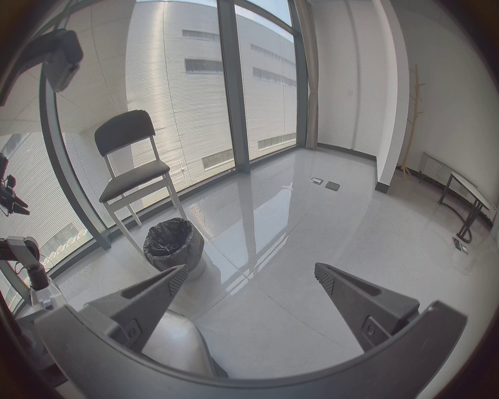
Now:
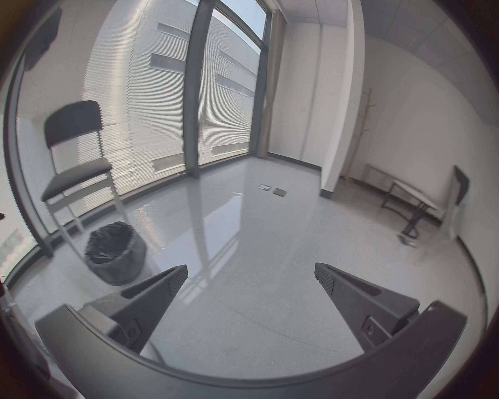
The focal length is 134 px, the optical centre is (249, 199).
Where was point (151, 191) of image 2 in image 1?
[203, 187]
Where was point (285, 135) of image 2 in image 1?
[333, 123]
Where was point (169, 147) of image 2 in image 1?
[217, 145]
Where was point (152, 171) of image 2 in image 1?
[203, 168]
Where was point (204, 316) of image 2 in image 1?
[248, 307]
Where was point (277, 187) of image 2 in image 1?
[329, 180]
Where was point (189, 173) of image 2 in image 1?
[240, 169]
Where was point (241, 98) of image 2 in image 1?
[282, 88]
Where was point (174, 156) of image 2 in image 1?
[222, 152]
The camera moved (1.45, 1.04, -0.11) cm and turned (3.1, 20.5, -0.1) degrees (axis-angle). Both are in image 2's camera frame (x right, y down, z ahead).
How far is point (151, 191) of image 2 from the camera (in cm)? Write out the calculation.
Same point in image 1: (203, 187)
Lens distortion: too large to triangulate
Depth ≈ 105.6 cm
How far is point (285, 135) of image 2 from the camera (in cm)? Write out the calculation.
Same point in image 1: (333, 123)
Lens distortion: too large to triangulate
Depth ≈ 240.8 cm
